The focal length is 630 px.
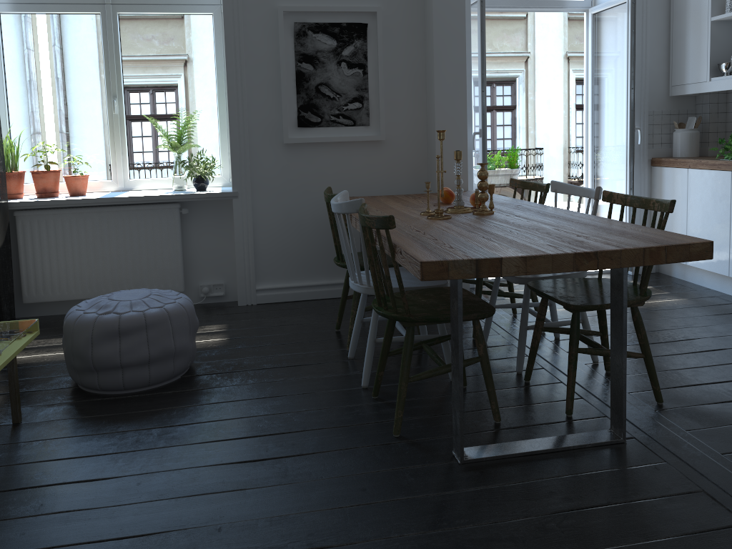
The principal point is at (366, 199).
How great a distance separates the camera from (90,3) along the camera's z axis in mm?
4344

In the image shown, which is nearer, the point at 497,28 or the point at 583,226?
the point at 583,226

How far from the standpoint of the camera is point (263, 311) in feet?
13.3

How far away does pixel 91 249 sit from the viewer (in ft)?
13.3

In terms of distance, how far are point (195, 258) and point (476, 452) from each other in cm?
265

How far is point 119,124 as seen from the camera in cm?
444

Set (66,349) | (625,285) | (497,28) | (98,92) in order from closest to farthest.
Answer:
1. (625,285)
2. (66,349)
3. (98,92)
4. (497,28)

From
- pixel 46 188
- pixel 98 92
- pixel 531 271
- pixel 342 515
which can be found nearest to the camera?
pixel 342 515

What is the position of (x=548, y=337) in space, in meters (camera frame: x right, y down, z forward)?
(0.98, 0.74, 3.37)

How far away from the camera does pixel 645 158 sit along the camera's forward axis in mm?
4678

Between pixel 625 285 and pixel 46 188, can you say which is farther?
pixel 46 188

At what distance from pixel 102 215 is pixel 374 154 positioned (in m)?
1.82

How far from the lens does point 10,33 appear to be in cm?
427

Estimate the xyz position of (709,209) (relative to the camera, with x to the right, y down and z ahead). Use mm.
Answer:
(2265, 68, 4152)

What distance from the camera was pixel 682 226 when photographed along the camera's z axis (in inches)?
174

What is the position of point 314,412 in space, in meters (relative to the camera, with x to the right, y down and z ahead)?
(-0.21, 0.86, 2.54)

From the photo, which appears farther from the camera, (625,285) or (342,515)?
(625,285)

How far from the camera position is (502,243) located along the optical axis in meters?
2.21

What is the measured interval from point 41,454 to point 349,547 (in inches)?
49.6

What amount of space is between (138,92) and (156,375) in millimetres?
2351

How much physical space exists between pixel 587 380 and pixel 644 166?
2451 mm

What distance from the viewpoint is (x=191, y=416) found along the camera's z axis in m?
2.54

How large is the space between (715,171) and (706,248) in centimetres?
231
